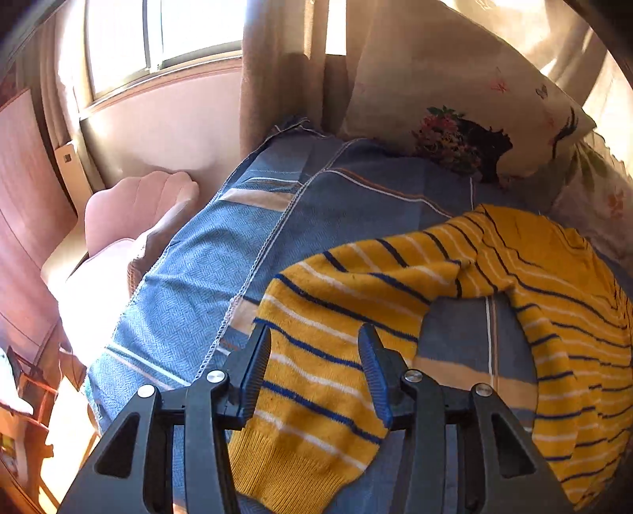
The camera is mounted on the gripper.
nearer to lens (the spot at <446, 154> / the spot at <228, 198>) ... the spot at <228, 198>
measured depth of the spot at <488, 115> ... 211mm
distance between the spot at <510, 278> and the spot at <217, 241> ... 307mm
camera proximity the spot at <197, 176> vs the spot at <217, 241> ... the spot at <217, 241>
